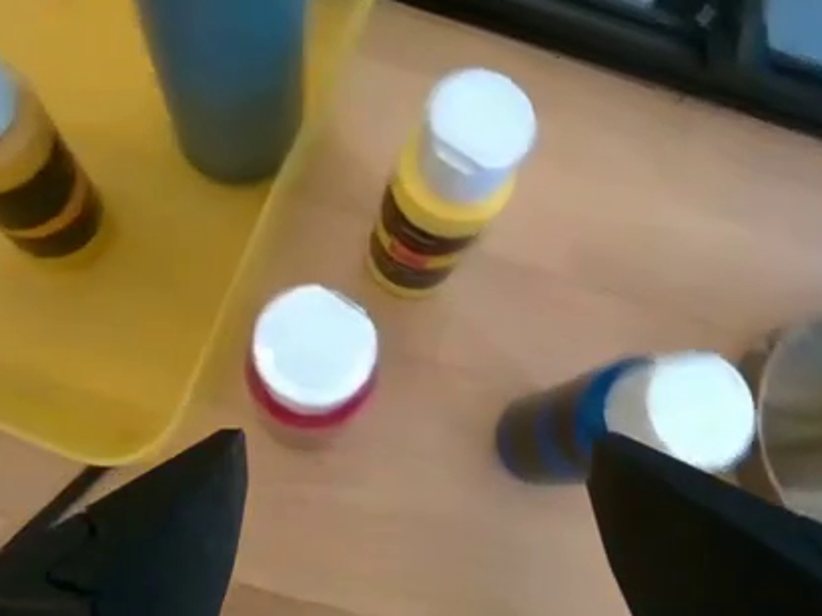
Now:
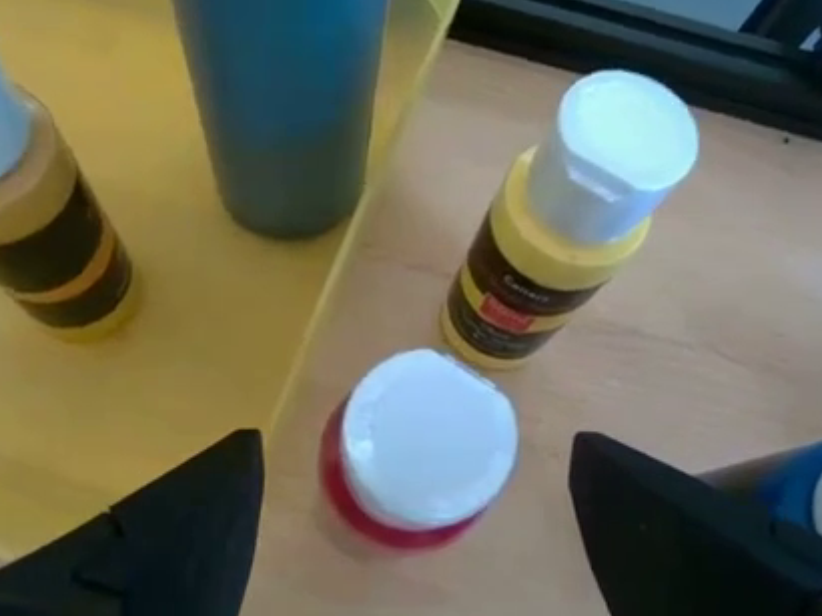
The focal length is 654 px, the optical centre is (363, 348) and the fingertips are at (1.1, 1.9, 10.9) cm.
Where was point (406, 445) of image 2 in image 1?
[297, 351]
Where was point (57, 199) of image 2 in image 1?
[39, 157]
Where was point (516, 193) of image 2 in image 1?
[406, 161]
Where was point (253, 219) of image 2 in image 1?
[206, 167]
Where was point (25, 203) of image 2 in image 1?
[12, 161]
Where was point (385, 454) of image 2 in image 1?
[282, 358]
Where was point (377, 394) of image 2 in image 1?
[276, 318]
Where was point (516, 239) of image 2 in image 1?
[407, 198]
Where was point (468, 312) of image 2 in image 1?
[381, 250]
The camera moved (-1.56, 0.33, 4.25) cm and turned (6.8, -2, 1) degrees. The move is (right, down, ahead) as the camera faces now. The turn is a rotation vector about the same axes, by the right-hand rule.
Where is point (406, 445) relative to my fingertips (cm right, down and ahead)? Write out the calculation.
In image 1: (297, 351)
Lens distortion: small
With the camera's turn undone = (297, 351) rotated by (-6.8, 2, -1) degrees = (320, 430)
Parallax in x = 320 − 406 = -86 px
Pixels from centre = 320 − 363 = -43 px
Depth = (focal length × move right − pixels from centre × move ahead) ÷ parallax = (654 × (-1.56) − (-43) × 4.25) ÷ (-86) = (-1020.24 − (-182.75)) ÷ (-86) = -837.49 ÷ (-86) = 9.7 cm
Right of the camera = (x − centre x) × depth ÷ focal length = (406 − 363) × 9.7 ÷ 654 = 0.6 cm
Down from the camera = (y − centre y) × depth ÷ focal length = (445 − 348) × 9.7 ÷ 654 = 1.4 cm
From the fingertips = (right, down, depth) − fingertips = (0.6, 1.4, 9.7) − (1.1, 1.9, 10.9) = (-0.5, -0.5, -1.2) cm
Between the fingers? yes
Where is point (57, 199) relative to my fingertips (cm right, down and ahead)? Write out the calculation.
In image 1: (39, 157)
Lens distortion: small
With the camera's turn undone = (39, 157) rotated by (-6.8, 2, -1) degrees = (72, 246)
Parallax in y = 246 − 199 = 47 px
Pixels from centre = 246 − 348 = -102 px
Depth = (focal length × move down − pixels from centre × move ahead) ÷ parallax = (654 × 0.33 − (-102) × 4.25) ÷ 47 = (215.82 − (-433.5)) ÷ 47 = 649.32 ÷ 47 = 13.8 cm
Right of the camera = (x − centre x) × depth ÷ focal length = (57 − 363) × 13.8 ÷ 654 = -6.5 cm
Down from the camera = (y − centre y) × depth ÷ focal length = (199 − 348) × 13.8 ÷ 654 = -3.1 cm
From the fingertips = (right, down, depth) − fingertips = (-6.5, -3.1, 13.8) − (1.1, 1.9, 10.9) = (-7.6, -5.0, 2.9) cm
Between the fingers? no
